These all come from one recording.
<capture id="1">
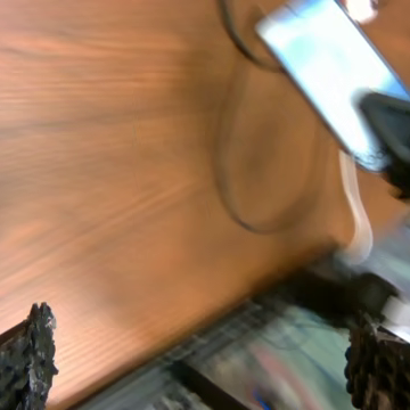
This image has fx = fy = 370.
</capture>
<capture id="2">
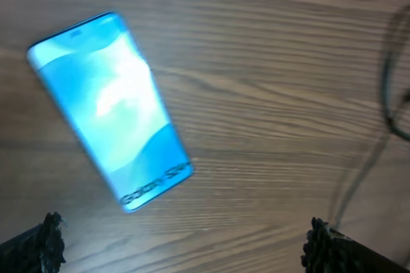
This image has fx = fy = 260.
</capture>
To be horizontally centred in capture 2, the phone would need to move right.
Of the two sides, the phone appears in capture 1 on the right.
